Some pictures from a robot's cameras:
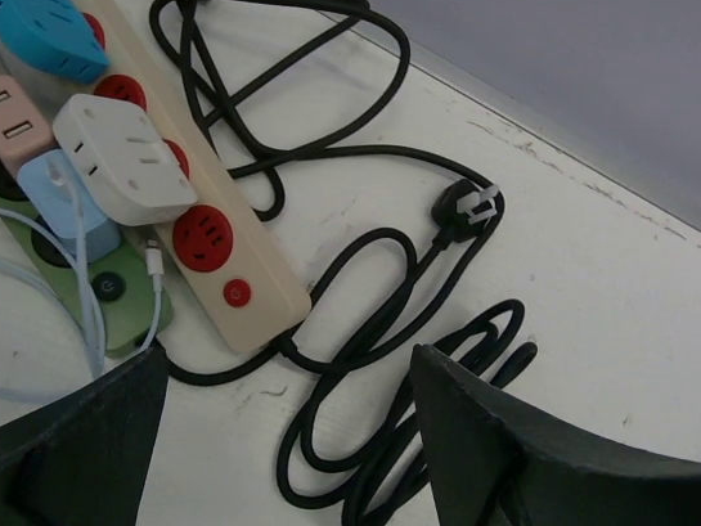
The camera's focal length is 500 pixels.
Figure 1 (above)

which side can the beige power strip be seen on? Left.
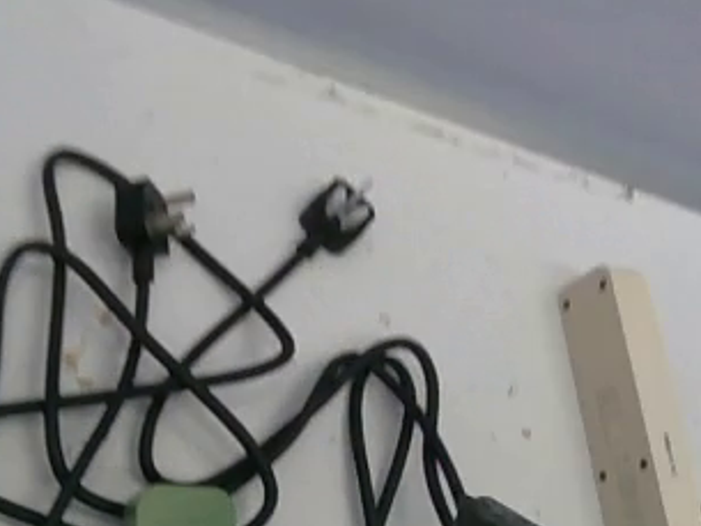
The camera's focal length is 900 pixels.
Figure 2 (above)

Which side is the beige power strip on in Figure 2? Right.
